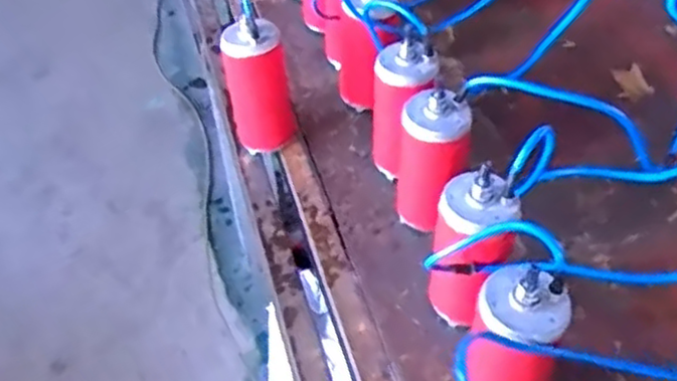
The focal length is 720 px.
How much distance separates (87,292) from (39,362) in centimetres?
18.8

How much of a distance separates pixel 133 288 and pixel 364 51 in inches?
37.66

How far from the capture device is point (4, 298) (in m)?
1.792

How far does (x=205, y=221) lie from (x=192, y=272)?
15.9cm

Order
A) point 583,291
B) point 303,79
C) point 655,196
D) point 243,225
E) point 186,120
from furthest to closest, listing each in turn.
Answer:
point 186,120
point 243,225
point 303,79
point 655,196
point 583,291

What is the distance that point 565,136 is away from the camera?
102.0 centimetres

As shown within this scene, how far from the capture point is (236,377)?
1.586 metres

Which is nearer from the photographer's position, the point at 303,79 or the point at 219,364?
the point at 303,79

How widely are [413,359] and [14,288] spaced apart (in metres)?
1.357

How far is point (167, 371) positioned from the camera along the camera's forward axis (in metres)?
1.621

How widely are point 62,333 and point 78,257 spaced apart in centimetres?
19.2

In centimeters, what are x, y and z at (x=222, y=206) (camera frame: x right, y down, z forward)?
(-30.4, 4.1, 187.2)

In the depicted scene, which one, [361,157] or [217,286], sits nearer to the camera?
[361,157]

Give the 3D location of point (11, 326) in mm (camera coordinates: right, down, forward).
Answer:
(-801, 331, 1748)

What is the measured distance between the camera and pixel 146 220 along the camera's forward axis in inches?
71.25

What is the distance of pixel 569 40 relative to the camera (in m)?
1.100

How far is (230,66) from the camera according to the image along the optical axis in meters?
0.890

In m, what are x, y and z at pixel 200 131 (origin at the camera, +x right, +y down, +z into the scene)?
(-0.393, -0.169, 2.021)

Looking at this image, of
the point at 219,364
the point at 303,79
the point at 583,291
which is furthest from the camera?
the point at 219,364

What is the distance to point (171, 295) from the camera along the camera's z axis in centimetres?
170.3

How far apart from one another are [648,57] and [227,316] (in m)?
1.038

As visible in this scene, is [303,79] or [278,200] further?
[303,79]

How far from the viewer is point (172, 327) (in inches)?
65.23
